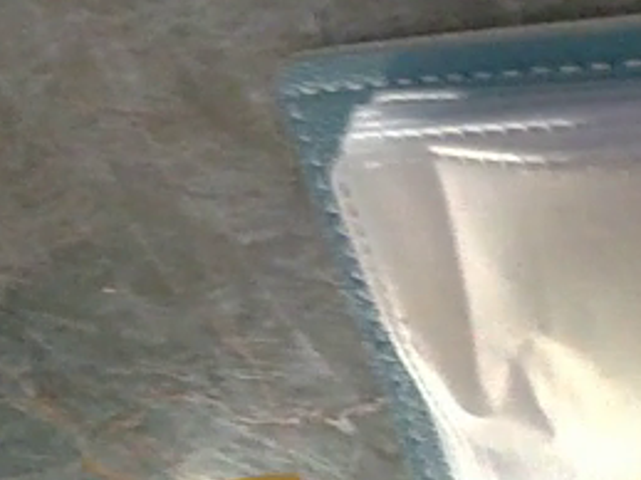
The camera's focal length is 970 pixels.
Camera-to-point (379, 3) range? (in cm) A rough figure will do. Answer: ~10 cm
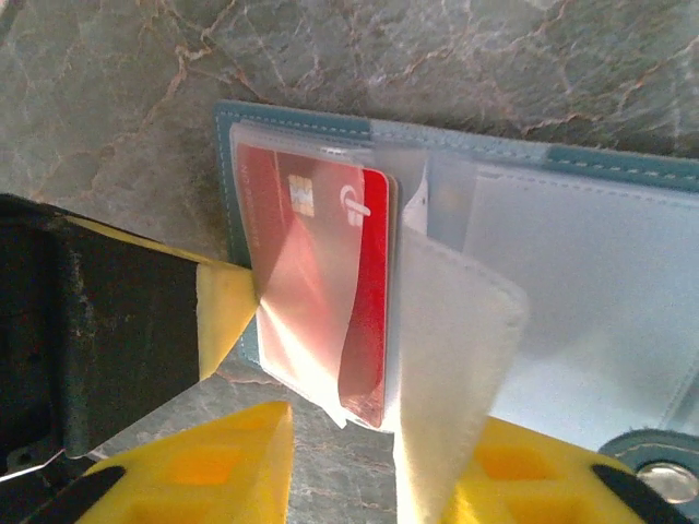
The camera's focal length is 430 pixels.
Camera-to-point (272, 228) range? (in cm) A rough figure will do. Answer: ~14 cm
